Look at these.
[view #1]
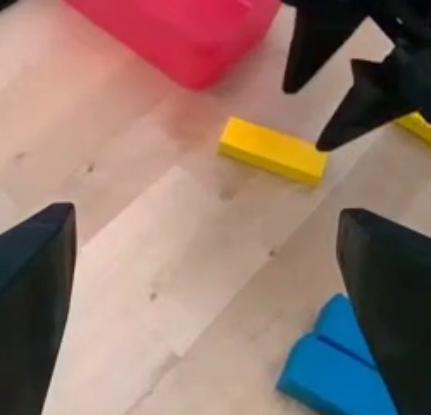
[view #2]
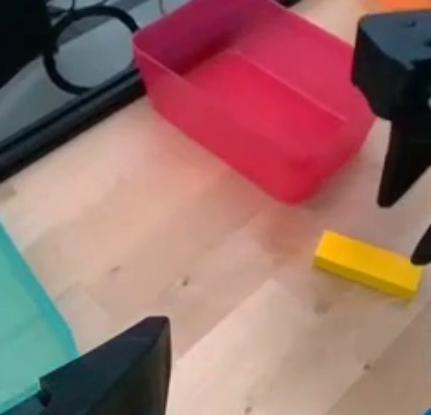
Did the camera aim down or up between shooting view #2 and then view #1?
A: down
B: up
A
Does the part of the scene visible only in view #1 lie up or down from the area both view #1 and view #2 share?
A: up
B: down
B
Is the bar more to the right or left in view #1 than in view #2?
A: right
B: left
B
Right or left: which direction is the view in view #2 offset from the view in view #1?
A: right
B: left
B
